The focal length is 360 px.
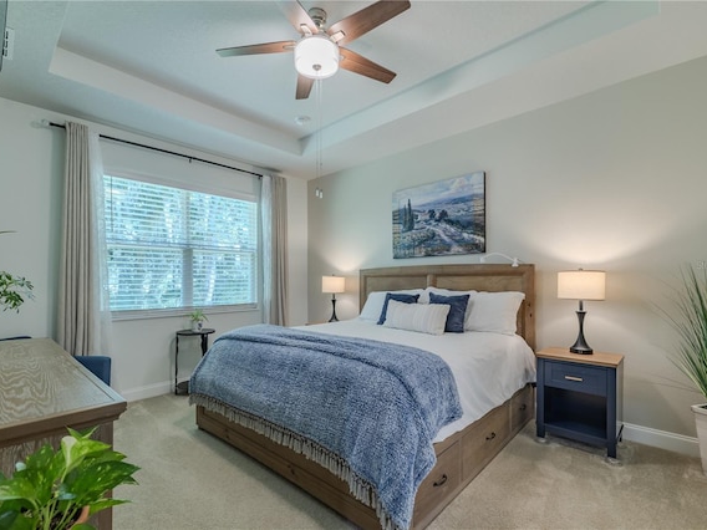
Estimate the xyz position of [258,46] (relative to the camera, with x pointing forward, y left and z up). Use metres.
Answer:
(2.30, 0.61, 1.39)

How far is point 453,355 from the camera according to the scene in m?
2.34

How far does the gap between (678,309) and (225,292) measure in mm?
4386

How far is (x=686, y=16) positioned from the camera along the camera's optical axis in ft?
7.32

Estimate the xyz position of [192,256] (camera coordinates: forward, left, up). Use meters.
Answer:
(4.23, 1.91, 0.10)

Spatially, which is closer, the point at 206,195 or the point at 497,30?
the point at 497,30

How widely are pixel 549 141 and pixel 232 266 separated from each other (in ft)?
12.3

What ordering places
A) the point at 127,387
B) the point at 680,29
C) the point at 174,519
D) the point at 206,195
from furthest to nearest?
the point at 206,195 > the point at 127,387 > the point at 680,29 > the point at 174,519

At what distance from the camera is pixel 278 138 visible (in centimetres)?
426

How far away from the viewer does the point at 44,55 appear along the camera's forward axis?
8.12ft

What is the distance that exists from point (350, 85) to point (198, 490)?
129 inches

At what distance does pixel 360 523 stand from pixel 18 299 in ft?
6.37

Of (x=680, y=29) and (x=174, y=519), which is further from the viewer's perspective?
(x=680, y=29)

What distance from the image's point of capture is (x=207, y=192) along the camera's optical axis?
434 centimetres

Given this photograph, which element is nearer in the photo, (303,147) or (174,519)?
(174,519)

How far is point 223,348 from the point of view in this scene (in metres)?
2.76

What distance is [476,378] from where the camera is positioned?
91.4 inches

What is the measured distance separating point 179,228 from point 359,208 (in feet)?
7.32

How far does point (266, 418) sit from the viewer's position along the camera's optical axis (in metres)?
2.22

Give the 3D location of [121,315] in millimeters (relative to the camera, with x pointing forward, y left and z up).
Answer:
(3630, 2373, -514)

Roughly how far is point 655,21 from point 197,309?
461cm

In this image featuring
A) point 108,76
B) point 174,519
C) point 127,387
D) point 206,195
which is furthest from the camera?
point 206,195

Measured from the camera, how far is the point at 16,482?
463 mm
